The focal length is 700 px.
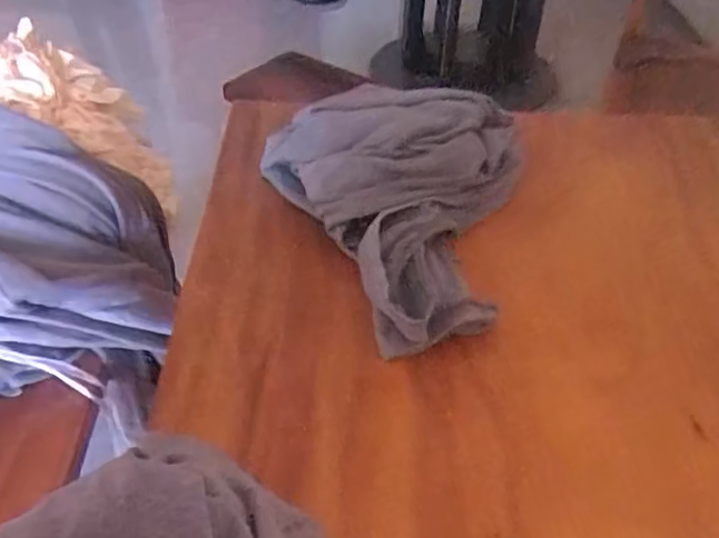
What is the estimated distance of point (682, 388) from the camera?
2.518 feet

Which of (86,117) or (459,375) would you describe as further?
(86,117)

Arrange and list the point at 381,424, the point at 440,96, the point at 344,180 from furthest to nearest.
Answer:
the point at 440,96 > the point at 344,180 > the point at 381,424

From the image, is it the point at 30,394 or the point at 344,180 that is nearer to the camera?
the point at 344,180

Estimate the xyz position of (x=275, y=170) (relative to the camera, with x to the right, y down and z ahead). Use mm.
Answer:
(-116, -136, 961)

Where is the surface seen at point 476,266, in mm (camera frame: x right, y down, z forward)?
(153, -4, 906)

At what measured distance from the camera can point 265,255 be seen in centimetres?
96.5

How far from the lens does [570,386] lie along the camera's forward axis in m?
0.748

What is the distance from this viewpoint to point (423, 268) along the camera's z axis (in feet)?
2.803

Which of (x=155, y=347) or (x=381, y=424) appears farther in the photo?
(x=155, y=347)

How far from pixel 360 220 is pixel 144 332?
45.6 centimetres

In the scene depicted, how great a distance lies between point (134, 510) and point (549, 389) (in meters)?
0.438

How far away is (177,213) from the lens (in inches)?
57.82

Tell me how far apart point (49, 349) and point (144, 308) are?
6.05 inches

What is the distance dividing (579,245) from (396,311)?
0.978 feet

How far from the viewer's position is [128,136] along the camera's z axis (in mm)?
1326

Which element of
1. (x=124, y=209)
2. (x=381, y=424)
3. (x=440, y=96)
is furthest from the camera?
(x=124, y=209)

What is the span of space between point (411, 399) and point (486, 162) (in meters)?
0.422

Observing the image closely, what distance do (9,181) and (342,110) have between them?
0.537 metres

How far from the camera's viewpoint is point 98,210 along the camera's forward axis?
3.634 ft

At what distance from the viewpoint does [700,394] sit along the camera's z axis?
2.485 ft

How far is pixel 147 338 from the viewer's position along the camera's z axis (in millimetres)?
1130

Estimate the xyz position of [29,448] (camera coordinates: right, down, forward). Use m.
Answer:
(-0.504, 0.274, 1.063)
